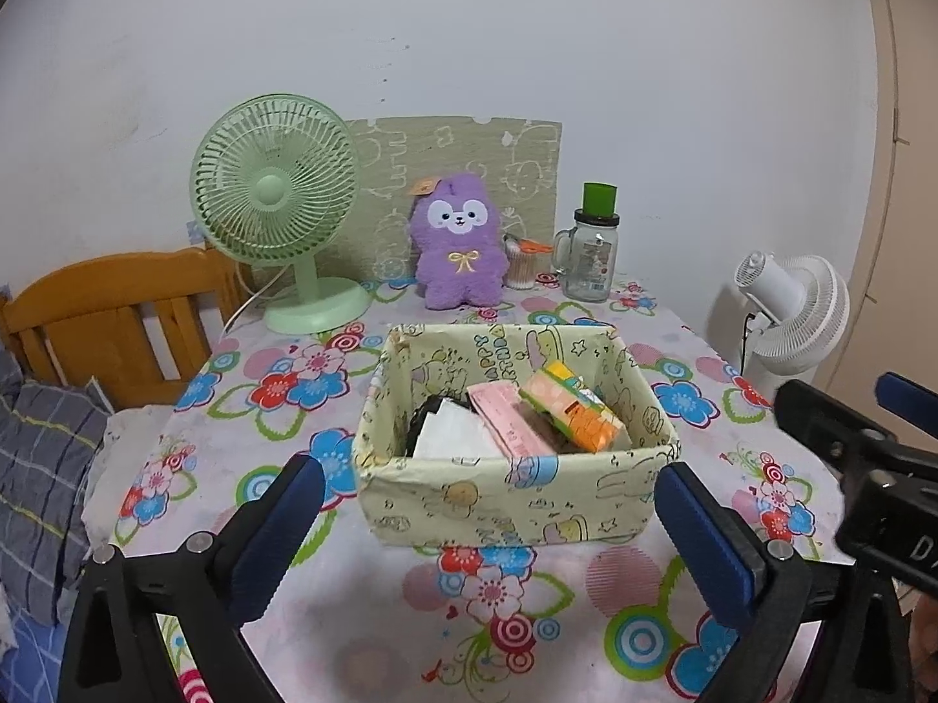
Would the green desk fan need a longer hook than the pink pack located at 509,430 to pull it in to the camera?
Yes.
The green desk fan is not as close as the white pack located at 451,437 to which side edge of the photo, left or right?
Right.
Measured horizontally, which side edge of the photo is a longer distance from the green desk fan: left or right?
Right.
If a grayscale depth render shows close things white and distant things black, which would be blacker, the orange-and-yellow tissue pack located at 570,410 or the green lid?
The green lid.
